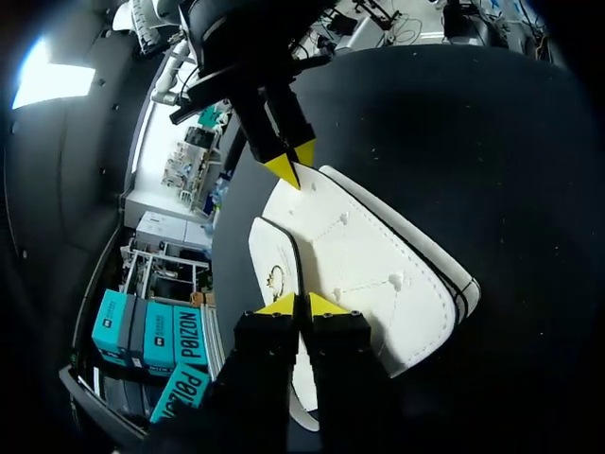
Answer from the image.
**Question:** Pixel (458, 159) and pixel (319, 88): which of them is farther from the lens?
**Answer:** The farther one is pixel (319, 88).

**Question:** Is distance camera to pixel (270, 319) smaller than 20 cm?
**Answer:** Yes.

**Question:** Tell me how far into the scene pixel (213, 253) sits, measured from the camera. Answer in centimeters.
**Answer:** 70.8 cm, roughly.

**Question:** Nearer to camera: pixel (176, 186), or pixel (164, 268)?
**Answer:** Pixel (164, 268) is closer to the camera.

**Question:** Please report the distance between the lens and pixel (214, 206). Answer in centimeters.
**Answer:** 425.1 cm from the camera.

